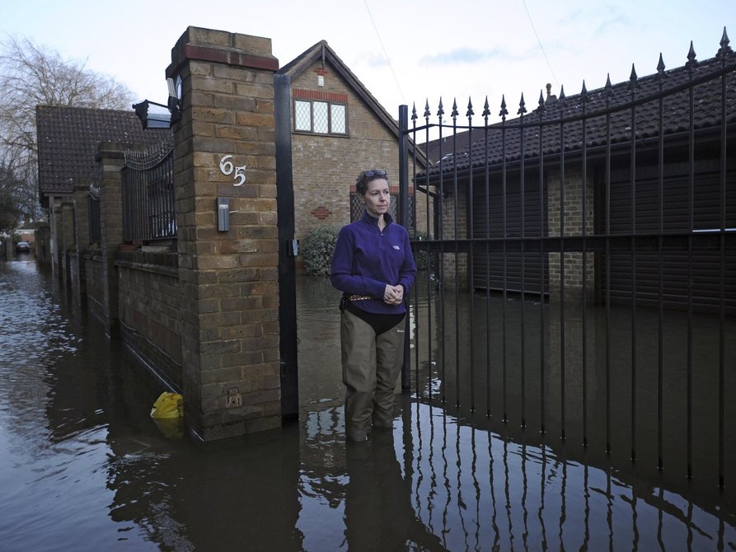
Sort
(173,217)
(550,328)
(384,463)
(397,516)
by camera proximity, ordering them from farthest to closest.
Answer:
(550,328), (173,217), (384,463), (397,516)

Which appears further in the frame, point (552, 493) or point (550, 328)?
point (550, 328)

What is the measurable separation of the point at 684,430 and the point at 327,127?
1838cm

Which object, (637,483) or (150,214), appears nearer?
(637,483)

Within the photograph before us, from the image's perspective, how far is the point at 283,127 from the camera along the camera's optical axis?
4423 millimetres

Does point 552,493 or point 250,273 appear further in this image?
point 250,273

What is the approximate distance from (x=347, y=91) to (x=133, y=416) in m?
18.3

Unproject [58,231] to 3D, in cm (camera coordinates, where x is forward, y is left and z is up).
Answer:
(2128, 1073, 156)

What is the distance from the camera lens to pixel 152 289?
6.30m

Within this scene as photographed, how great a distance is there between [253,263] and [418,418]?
1.66m

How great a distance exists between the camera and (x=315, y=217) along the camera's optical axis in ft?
68.0

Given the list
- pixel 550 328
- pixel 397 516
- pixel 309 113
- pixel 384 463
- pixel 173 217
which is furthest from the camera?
pixel 309 113

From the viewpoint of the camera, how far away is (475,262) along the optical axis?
13.1 metres

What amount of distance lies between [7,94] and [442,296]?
35.6m

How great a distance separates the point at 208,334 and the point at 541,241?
224cm

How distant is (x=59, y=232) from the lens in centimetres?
2018

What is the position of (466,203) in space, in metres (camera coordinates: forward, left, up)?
(13.56, -2.19, 1.61)

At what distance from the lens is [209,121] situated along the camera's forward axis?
405 centimetres

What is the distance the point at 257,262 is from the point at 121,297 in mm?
4876

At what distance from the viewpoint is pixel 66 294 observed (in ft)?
52.0

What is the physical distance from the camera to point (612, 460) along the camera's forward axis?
140 inches

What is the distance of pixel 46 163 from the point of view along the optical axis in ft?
72.5

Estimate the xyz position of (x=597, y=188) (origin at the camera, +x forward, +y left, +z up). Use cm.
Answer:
(1067, -404, 154)
